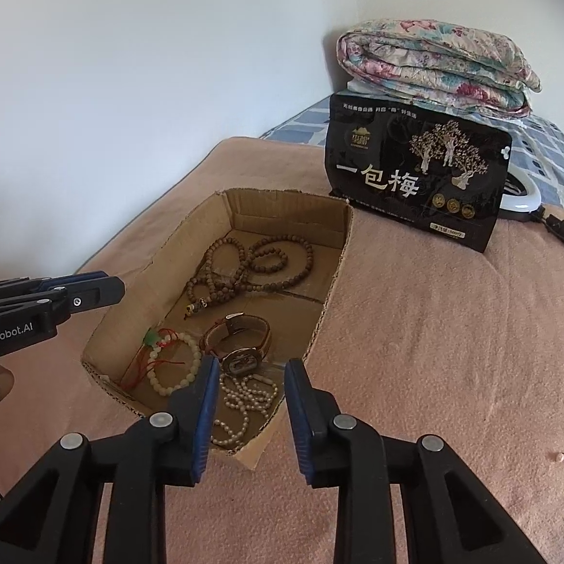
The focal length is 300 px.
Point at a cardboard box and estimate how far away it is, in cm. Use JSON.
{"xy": [245, 215], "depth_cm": 36.4}
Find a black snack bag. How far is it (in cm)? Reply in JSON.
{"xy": [431, 169], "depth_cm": 27.9}
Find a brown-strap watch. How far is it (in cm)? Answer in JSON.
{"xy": [243, 361], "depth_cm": 23.3}
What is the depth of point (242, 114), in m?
0.617
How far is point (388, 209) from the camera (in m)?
0.340
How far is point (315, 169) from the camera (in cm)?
46.5
